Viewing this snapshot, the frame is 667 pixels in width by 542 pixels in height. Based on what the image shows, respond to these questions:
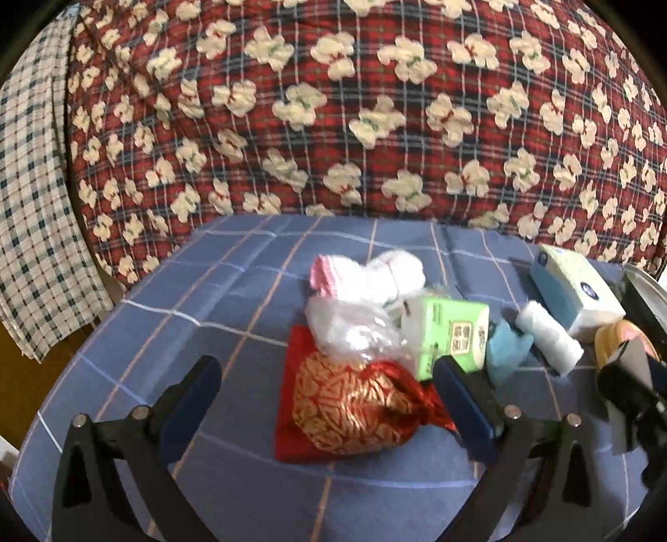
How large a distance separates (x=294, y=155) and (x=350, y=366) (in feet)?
1.065

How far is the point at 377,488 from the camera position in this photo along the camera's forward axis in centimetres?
10.6

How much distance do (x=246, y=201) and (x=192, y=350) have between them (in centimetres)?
32.2

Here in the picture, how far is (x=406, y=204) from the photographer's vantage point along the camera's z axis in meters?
0.365

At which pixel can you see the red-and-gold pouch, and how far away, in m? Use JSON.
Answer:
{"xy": [354, 408], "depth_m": 0.117}

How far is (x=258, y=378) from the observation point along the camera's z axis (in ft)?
0.555

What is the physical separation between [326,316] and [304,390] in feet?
0.136

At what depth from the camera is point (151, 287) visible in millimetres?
260

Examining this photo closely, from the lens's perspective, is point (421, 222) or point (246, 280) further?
point (421, 222)

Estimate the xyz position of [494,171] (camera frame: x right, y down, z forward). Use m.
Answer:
(0.252, -0.170, 0.293)

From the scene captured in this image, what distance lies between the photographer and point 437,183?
1.079 ft

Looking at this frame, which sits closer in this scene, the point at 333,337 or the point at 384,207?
the point at 333,337

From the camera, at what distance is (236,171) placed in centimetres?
39.1

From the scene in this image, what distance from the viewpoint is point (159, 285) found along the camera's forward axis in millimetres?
262

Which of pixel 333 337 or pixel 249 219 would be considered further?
pixel 249 219

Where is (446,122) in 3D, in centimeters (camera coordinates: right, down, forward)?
(16.2, -22.0, 26.6)

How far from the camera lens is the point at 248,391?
0.160m

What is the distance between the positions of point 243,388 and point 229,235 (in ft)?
0.868
